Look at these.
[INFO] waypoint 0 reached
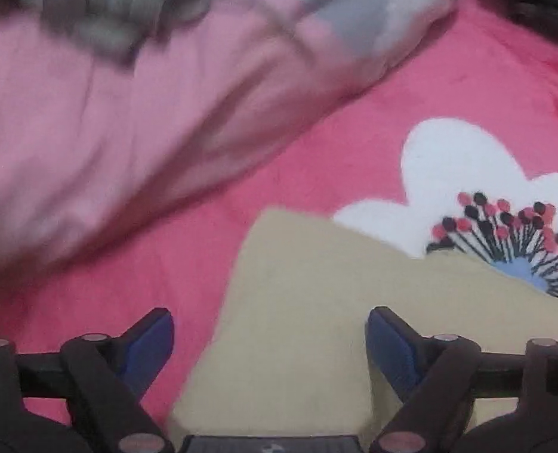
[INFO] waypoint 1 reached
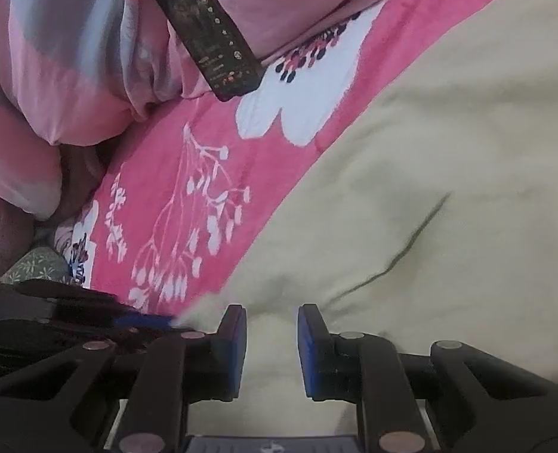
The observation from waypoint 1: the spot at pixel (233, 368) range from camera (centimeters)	10
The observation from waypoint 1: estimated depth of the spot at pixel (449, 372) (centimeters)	8
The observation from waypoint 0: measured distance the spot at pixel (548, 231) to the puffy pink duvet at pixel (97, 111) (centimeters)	30
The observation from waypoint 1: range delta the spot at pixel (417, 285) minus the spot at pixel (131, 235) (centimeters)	-34
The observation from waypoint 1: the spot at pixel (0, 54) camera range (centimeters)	49
